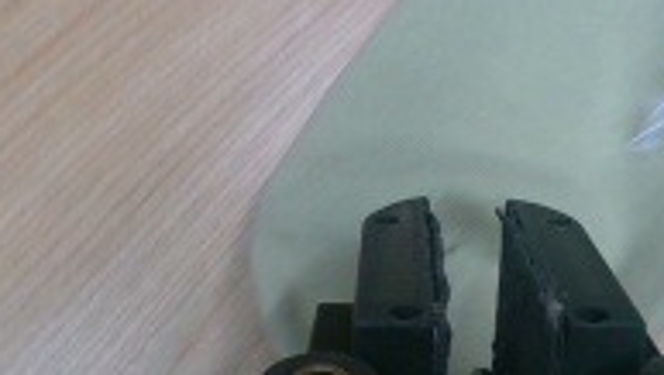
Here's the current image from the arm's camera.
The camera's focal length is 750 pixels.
- What's the z-distance of the spot at pixel (43, 349) from the camera? (in millimetres) Roughly is fine. Return JSON.
- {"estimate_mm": 126}
- Distance of the spot at pixel (294, 245) from the lens? (in millimetres) Roughly is fine. Return JSON.
- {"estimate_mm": 126}
- depth of the spot at pixel (263, 142)
(in millimetres) Roughly is fine. Return JSON.
- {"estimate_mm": 141}
